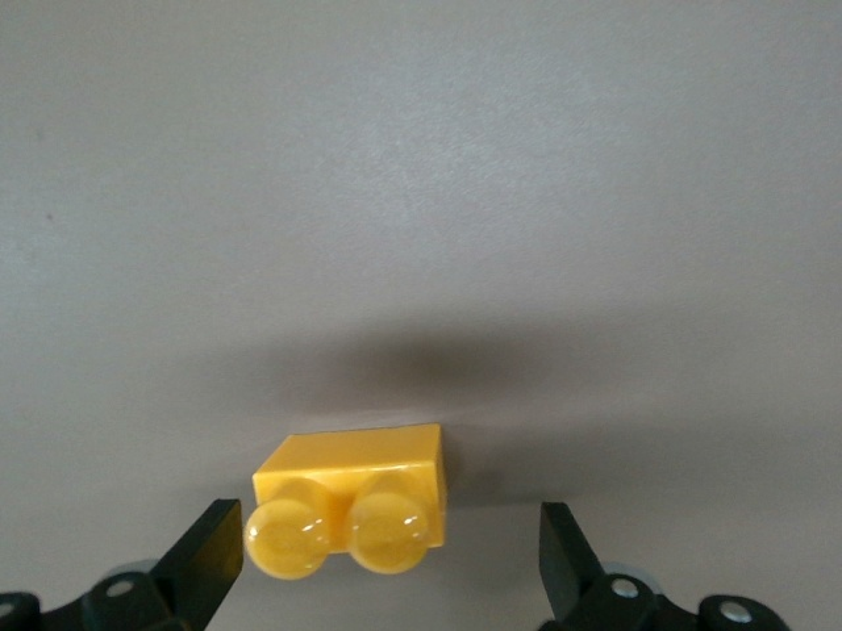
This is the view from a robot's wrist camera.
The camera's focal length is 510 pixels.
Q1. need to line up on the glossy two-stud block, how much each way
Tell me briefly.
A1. Approximately 0.9 centimetres left and 0.9 centimetres up.

